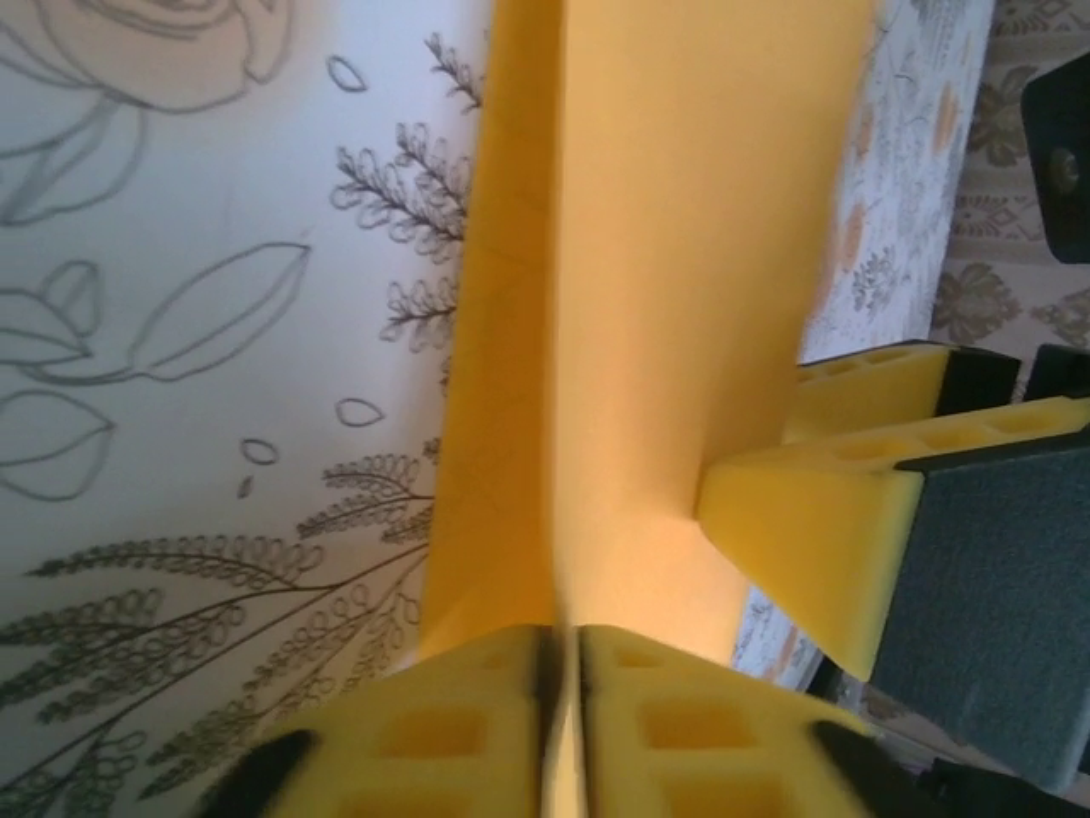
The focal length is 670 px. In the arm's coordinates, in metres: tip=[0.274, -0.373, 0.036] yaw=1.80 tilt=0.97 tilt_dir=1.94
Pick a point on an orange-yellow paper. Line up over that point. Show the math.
Orange-yellow paper: at (665, 137)
Going straight down, the gripper lands at: (563, 653)
Gap right in the picture ≈ 0.043 m
Gap up in the picture ≈ 0.069 m
Picture right, in the arm's axes = (cos(yaw), sin(yaw)) = (cos(1.80), sin(1.80)) = (-0.227, 0.974)
Picture up, in the arm's axes = (-sin(yaw), cos(yaw)) = (-0.974, -0.227)
Move = gap right × picture right + gap up × picture up = 0.043 × (-0.227, 0.974) + 0.069 × (-0.974, -0.227) = (-0.077, 0.026) m
Target = tip + move = (0.274, -0.373) + (-0.077, 0.026) = (0.197, -0.347) m
Distance to move = √((-0.077)² + 0.026²) = 0.081 m
Already lined up (within 0.02 m)? 0.081 ≥ 0.02, so no
